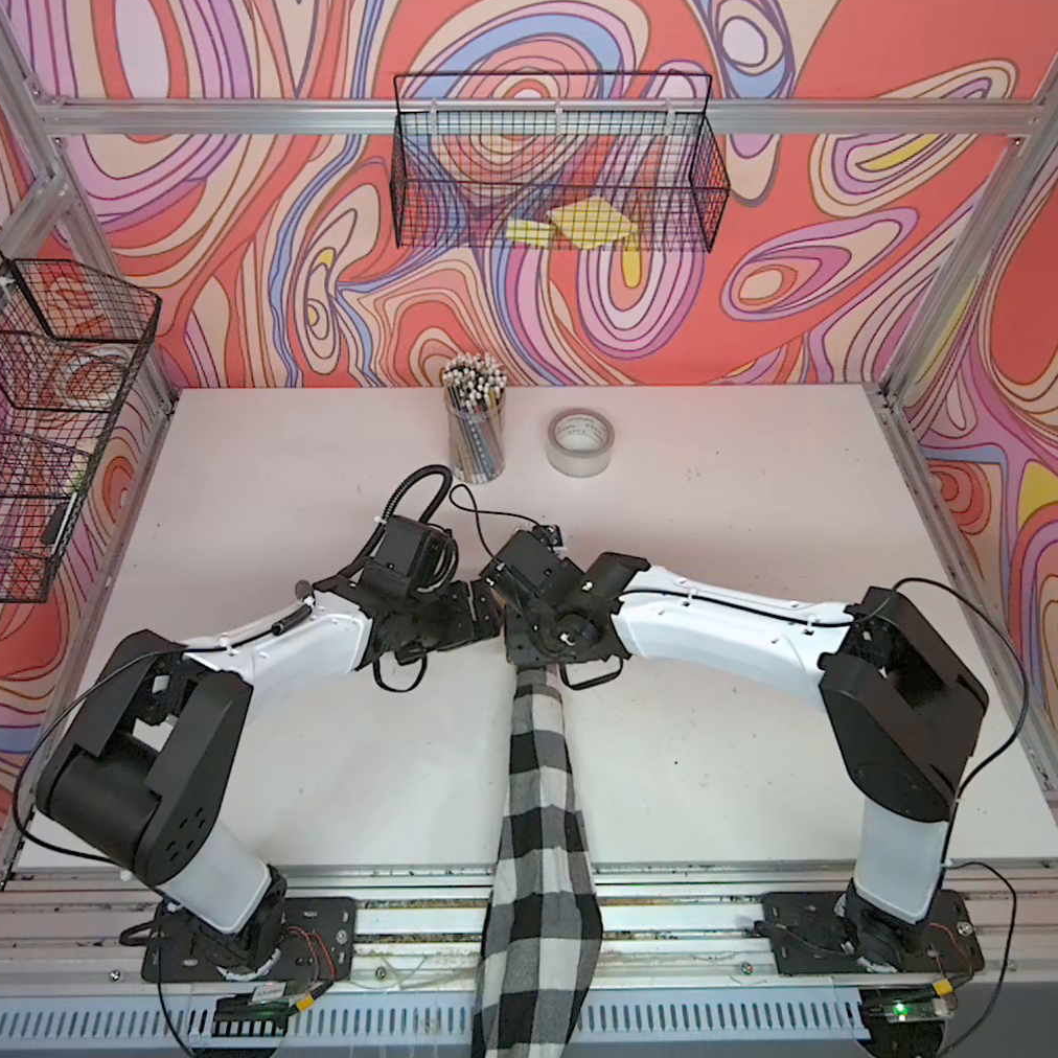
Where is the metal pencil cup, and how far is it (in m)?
(474, 383), 0.985 m
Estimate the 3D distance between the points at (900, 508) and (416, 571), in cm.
74.7
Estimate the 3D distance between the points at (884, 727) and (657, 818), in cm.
42.8
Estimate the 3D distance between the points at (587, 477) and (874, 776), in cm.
66.0
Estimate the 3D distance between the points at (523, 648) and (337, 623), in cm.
24.5
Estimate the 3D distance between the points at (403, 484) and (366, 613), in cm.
15.2
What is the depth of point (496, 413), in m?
1.025
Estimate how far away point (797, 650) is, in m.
0.509
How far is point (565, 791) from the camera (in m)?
0.793
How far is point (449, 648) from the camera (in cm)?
82.6
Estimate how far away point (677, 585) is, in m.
0.607
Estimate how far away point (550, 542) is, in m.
0.820
